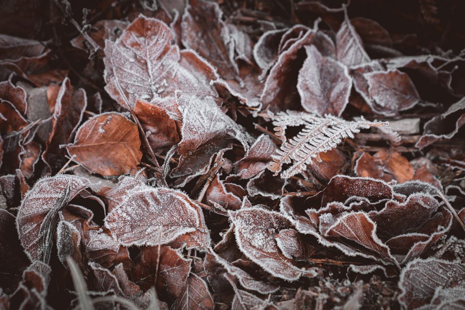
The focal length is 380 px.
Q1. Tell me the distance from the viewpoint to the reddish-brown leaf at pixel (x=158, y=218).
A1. Depth: 8.9 inches.

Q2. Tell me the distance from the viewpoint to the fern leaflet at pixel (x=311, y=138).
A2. Depth: 9.6 inches.

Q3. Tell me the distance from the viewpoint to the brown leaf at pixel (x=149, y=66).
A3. Depth: 11.2 inches.

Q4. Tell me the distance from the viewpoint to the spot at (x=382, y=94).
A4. Depth: 12.0 inches.

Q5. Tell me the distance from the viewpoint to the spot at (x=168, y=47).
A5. Depth: 11.5 inches.

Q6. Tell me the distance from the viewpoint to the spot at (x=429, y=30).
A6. Depth: 13.4 inches.

